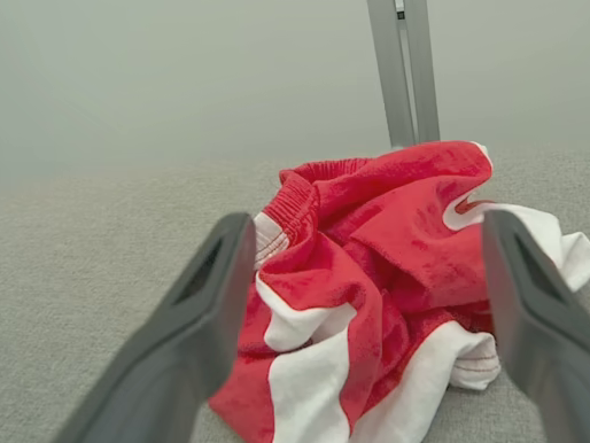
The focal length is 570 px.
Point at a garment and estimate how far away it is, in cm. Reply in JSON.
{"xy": [365, 300], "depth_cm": 22.9}
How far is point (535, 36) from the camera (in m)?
0.74
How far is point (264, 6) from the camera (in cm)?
81.9
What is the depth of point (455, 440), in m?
0.24
